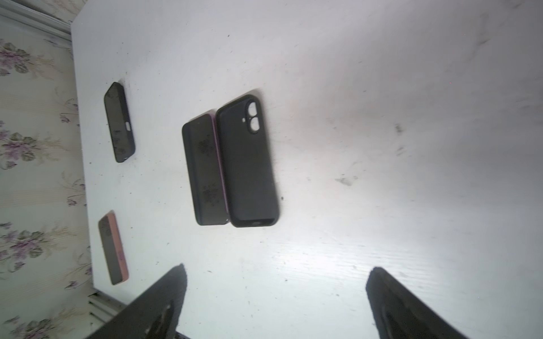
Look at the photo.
Is the black phone case at (249, 185) still farther away than 8 cm along the line the tool tip is pointing?
[a] No
[b] Yes
b
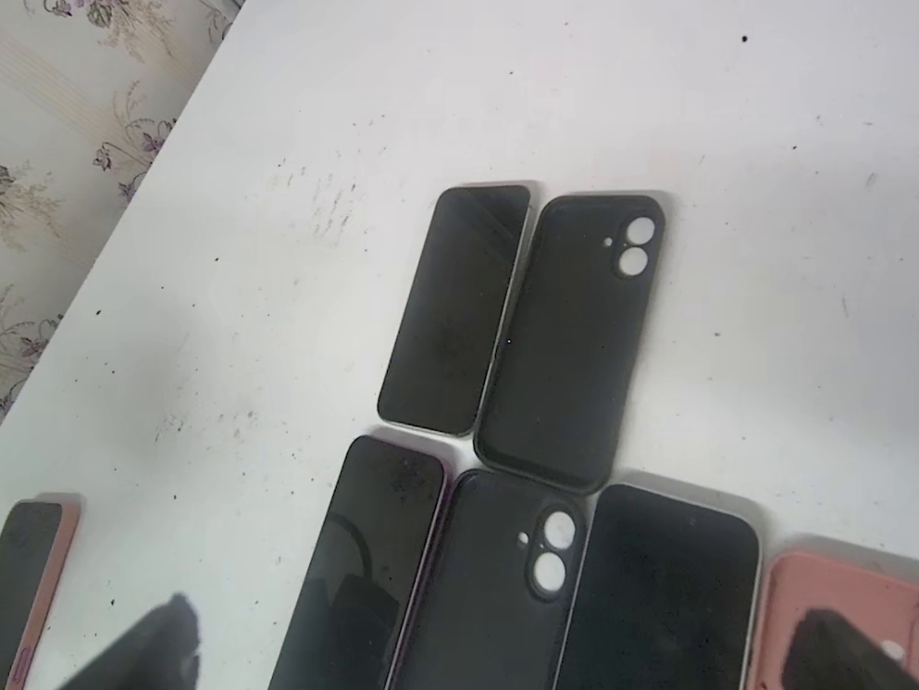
Is the exposed phone at (439, 367) still farther away than 52 cm along the line the tool tip is pointing?
[a] Yes
[b] No
b
